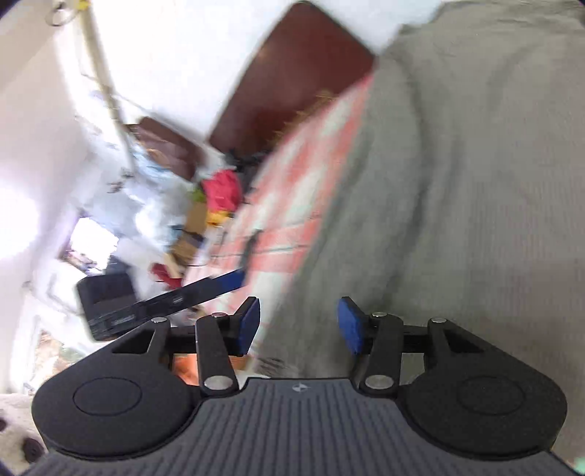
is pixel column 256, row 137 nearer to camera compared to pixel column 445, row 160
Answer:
No
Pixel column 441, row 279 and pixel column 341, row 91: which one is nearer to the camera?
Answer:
Pixel column 441, row 279
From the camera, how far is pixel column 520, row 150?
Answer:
13.7cm
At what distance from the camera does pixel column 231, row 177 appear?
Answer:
87.7cm
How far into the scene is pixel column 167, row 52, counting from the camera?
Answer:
63.8cm
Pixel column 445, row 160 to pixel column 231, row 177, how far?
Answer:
77.9cm
